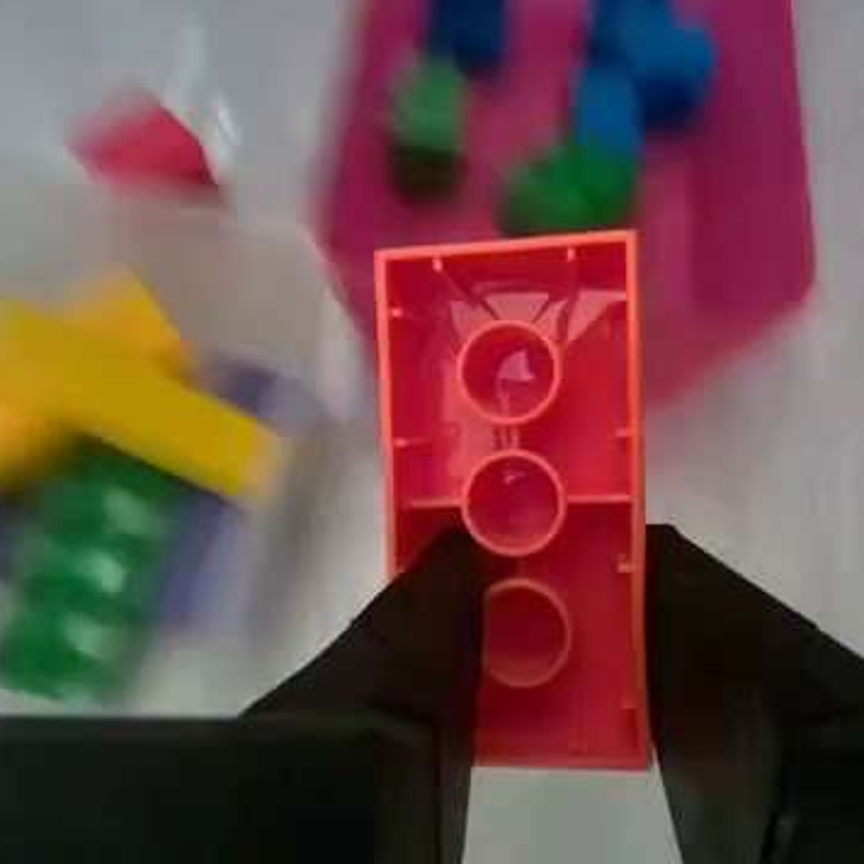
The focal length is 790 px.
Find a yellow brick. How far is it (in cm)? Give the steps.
Pixel: (44, 357)
Opposite edges: (107, 443), (147, 363)
Size in pixels = sqrt((147 - 107)**2 + (443 - 363)**2) = 89 px
Physical size ~ 2.1 cm
Distance = focal length * physical size / size in pixels = 790 * 2.1 / 89 = 18.6 cm
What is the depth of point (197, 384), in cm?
21.3
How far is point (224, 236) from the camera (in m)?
0.26
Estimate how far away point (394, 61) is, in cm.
25.2
